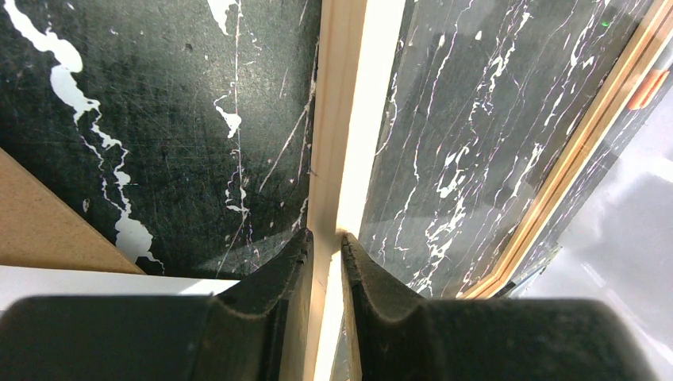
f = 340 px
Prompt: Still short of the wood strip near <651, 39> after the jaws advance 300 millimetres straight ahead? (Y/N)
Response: N.

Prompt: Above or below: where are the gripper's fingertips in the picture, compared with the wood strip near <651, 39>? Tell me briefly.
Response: The gripper's fingertips appear below the wood strip near <651, 39> in the picture.

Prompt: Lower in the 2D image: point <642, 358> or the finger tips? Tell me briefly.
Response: Point <642, 358> is lower in the 2D image.

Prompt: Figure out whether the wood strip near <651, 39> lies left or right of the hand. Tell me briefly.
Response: Horizontally, the wood strip near <651, 39> is offset from the gripper to the right.

